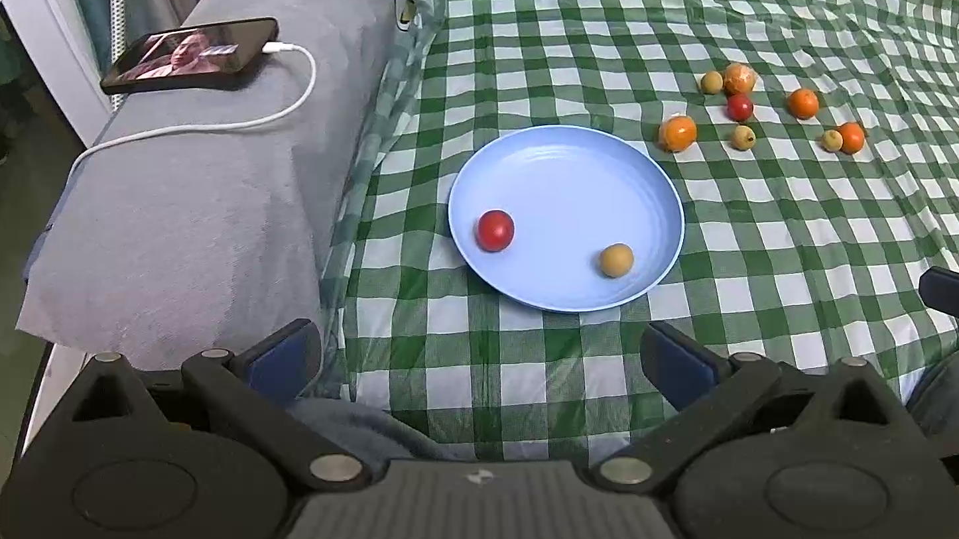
breadth of the smooth round plate - 19.7 cm
the smooth round plate range from camera - 41.9 cm
